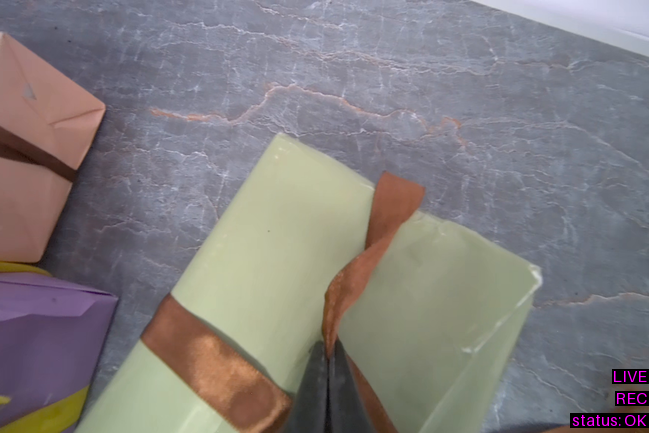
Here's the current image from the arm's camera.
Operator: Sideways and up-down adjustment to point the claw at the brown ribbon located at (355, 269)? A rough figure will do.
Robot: Getting the TCP in line with the brown ribbon located at (355, 269) takes 12 mm right and 23 mm up.
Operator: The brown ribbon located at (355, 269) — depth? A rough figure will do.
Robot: The brown ribbon located at (355, 269) sits 103 mm from the camera.
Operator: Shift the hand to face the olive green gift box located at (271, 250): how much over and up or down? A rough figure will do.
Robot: The in-plane displacement between the gripper axis and the olive green gift box located at (271, 250) amounts to 24 mm left and 27 mm up.
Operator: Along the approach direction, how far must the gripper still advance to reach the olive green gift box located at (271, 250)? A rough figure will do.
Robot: The approach-axis offset between the TCP and the olive green gift box located at (271, 250) is 28 mm.
